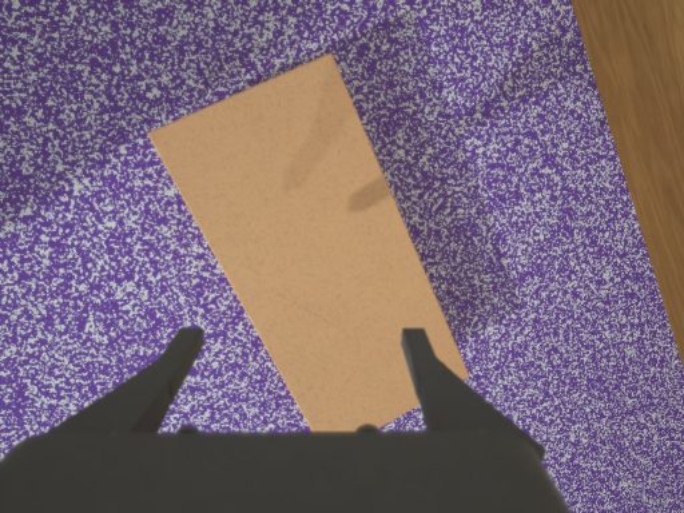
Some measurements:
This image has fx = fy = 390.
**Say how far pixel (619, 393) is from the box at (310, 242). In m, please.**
0.253m.

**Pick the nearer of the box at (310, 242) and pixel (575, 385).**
The box at (310, 242).

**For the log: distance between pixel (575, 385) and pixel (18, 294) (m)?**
0.337m.

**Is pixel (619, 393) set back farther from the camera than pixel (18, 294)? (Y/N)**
Y.

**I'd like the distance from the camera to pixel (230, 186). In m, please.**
0.173m.

